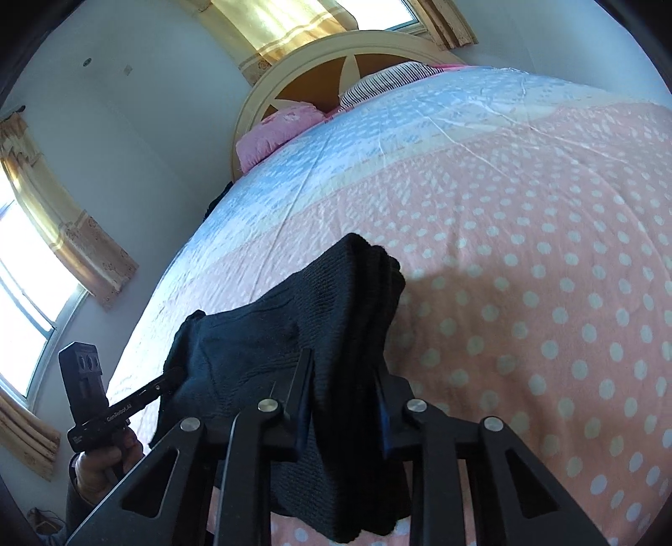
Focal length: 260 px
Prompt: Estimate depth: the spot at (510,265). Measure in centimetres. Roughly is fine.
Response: It's 13 centimetres away.

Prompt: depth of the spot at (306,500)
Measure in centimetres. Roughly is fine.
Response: 8 centimetres from the camera.

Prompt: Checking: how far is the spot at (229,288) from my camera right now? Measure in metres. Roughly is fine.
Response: Somewhere near 0.37 metres.

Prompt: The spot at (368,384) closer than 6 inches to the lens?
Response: Yes.

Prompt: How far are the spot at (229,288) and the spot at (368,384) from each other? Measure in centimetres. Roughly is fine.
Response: Best guess: 33 centimetres.

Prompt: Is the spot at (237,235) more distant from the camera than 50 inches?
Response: No.

